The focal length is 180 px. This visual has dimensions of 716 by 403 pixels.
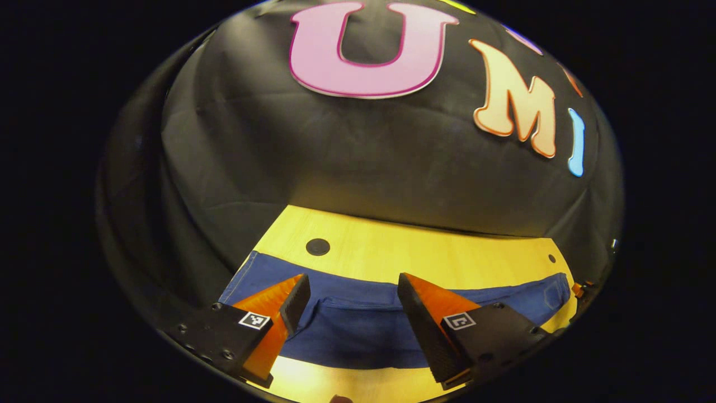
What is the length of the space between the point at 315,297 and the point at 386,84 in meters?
0.44

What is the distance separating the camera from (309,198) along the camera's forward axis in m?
0.47

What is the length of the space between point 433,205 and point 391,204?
0.336ft

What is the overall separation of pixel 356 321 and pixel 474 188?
0.39 m

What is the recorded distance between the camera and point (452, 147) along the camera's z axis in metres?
0.30

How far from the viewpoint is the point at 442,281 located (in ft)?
1.06

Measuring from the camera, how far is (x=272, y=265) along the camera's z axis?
0.33 metres

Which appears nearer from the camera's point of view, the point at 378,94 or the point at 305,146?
the point at 378,94

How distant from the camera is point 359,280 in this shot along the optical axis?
1.045ft

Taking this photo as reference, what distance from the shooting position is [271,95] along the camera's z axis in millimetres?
275

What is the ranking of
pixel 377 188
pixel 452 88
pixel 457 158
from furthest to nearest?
pixel 377 188
pixel 457 158
pixel 452 88

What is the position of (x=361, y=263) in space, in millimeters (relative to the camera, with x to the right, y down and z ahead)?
(7, 143, 360)

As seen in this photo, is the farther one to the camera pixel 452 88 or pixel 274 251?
pixel 274 251

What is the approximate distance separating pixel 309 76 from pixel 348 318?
0.49m

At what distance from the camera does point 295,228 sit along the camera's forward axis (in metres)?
0.43

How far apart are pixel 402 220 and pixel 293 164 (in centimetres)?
32.0

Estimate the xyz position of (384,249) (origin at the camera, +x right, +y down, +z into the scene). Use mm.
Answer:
(63, 118, 401)

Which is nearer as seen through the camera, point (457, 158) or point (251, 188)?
point (457, 158)

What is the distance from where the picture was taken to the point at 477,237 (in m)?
0.44

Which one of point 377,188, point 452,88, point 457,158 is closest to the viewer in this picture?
point 452,88

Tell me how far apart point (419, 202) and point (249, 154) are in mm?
448

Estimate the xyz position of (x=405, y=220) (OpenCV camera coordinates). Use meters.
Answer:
(0.127, 0.049, 0.463)

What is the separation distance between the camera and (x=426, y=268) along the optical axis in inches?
13.99
